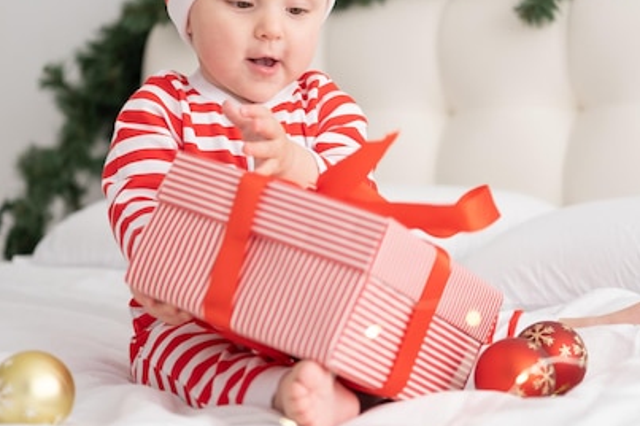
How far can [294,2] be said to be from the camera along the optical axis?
1279 millimetres

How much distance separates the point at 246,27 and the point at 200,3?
74mm

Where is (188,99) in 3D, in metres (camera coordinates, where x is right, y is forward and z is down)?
(-0.16, 1.33, -0.14)

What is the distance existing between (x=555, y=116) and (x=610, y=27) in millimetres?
212

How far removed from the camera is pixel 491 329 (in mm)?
1080

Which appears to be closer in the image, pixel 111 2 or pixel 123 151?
pixel 123 151

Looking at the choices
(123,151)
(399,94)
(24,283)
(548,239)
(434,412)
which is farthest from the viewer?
(399,94)

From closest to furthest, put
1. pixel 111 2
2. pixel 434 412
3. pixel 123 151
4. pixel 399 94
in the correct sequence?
1. pixel 434 412
2. pixel 123 151
3. pixel 399 94
4. pixel 111 2

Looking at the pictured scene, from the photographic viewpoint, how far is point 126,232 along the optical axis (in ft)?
3.87

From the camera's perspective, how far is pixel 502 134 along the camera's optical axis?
86.2 inches

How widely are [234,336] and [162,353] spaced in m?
0.17

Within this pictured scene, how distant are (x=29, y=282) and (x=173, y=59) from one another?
749mm

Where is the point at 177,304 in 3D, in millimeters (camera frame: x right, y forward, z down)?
(-127, 981, 81)

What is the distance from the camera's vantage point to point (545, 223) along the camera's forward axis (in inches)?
66.2

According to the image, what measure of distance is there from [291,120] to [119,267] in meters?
0.87

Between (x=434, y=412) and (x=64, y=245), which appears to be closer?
(x=434, y=412)

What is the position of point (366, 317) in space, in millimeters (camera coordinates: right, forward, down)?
(38, 915, 86)

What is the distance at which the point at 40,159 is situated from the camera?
9.06ft

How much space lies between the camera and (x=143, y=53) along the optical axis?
2737mm

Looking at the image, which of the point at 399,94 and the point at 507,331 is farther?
the point at 399,94

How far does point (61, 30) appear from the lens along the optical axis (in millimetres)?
3046

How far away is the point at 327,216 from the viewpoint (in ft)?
3.03

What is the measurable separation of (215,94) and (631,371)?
595mm
